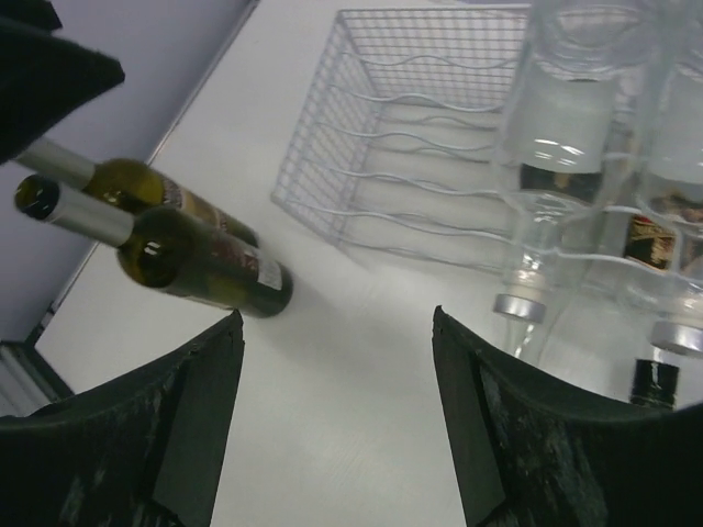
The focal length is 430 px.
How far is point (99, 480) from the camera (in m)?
0.066
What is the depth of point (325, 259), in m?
0.513
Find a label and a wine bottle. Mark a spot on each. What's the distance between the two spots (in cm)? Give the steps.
Label: at (582, 187), depth ~ 30.2 cm
Wine bottle: at (171, 253), depth ~ 34.1 cm
Difference across the image ~ 30.9 cm
Depth difference = 34.1 - 30.2 = 3.9 cm
Straight-line distance = sqrt(difference across the image**2 + depth difference**2) = sqrt(30.9**2 + 3.9**2) = 31.1 cm
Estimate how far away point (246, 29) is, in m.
0.670
